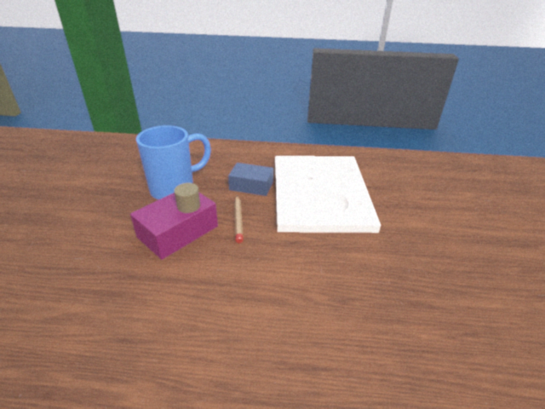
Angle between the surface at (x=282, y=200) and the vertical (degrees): 89°
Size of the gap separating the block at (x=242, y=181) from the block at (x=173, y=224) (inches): 3 inches
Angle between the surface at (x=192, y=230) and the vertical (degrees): 0°
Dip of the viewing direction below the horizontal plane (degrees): 37°
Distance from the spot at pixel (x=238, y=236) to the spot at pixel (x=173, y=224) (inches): 3 inches
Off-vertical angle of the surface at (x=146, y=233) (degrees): 1°
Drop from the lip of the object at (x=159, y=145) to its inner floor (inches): 3 inches
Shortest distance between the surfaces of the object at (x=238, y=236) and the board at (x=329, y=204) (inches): 2 inches
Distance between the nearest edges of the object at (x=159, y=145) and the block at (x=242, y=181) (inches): 2 inches
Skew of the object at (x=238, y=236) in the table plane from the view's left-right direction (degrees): 84°
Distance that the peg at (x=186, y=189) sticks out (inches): 1 inch
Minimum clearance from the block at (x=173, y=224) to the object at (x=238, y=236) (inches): 1 inch
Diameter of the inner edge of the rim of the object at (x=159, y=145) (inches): 3 inches
